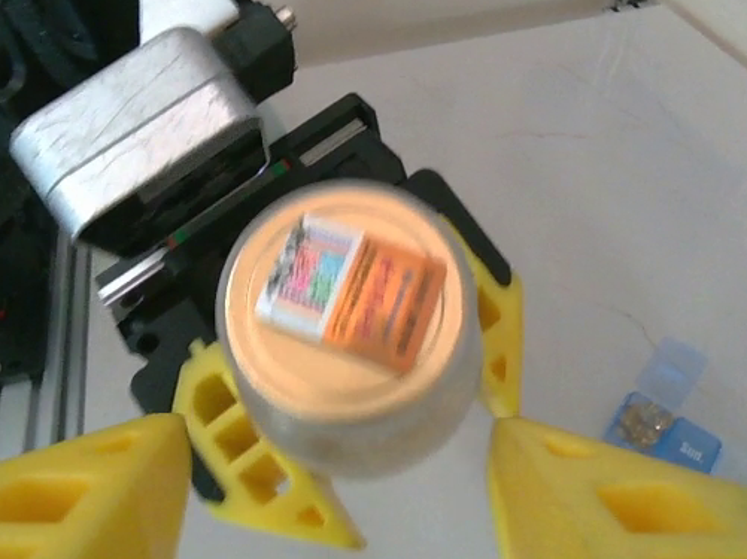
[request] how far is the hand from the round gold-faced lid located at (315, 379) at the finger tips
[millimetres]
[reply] 17 mm
